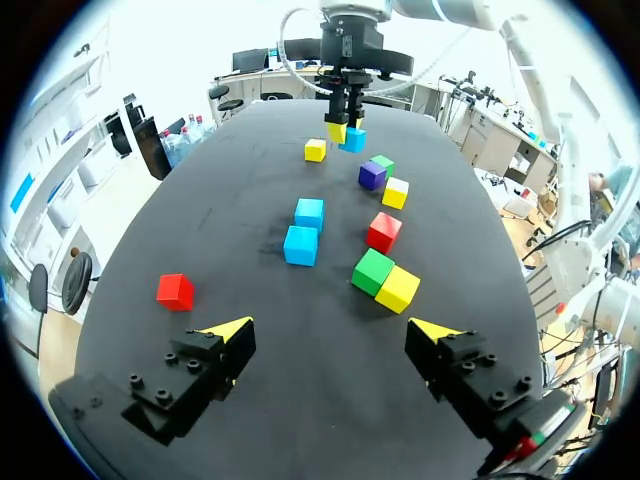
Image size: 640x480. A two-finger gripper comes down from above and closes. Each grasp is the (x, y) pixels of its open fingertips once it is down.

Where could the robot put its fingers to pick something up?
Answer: [[348, 267], [415, 303]]

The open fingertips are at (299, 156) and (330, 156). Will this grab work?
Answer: Yes

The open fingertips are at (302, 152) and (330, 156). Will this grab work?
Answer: Yes

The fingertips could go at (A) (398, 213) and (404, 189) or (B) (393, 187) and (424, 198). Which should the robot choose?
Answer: A

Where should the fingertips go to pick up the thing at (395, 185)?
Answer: [[377, 192], [410, 203]]

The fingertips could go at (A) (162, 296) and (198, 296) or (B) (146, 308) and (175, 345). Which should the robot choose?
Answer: A

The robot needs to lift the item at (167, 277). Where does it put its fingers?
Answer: [[188, 318], [189, 274]]

